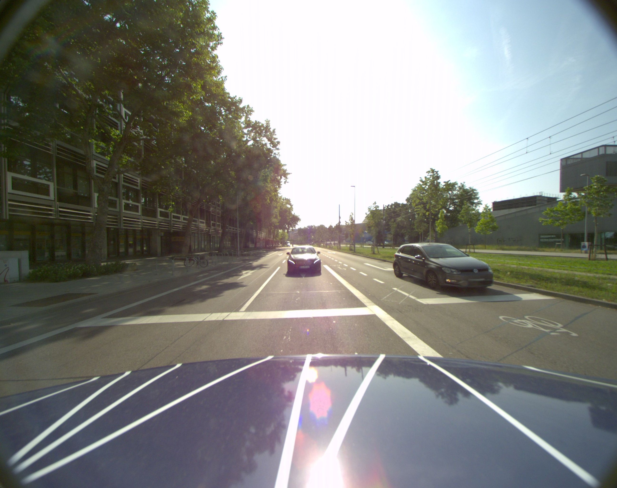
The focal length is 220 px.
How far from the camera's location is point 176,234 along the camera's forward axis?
3392cm

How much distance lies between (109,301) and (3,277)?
604cm

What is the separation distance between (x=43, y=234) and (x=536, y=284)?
29.6 m

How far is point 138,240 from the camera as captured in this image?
29.6 m

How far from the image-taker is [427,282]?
703 cm

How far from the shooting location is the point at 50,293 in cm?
763

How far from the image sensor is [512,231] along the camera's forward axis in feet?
129

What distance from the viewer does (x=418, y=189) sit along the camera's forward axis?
14.0 m

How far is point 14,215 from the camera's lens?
11.8 m

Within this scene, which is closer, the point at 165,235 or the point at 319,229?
the point at 165,235

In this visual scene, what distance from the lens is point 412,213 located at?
65.7 meters

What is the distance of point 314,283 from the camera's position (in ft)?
29.9

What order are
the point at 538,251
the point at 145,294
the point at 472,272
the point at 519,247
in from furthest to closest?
the point at 519,247 → the point at 538,251 → the point at 145,294 → the point at 472,272

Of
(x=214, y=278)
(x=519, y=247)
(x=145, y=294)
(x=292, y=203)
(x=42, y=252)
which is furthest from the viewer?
(x=292, y=203)

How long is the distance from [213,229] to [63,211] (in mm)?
25156

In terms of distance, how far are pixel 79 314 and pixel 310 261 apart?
8591 millimetres

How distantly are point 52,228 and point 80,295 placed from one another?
16348 millimetres

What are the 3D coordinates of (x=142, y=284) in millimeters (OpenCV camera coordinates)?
(-7298, 1667, 9484)

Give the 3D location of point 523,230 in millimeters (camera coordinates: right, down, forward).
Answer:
(36925, -2763, 37511)

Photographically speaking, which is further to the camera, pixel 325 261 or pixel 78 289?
pixel 325 261

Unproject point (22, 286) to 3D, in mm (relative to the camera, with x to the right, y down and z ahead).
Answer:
(-11708, 1640, 8845)

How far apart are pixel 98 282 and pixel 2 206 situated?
24.3ft

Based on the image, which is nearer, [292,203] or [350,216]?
[350,216]
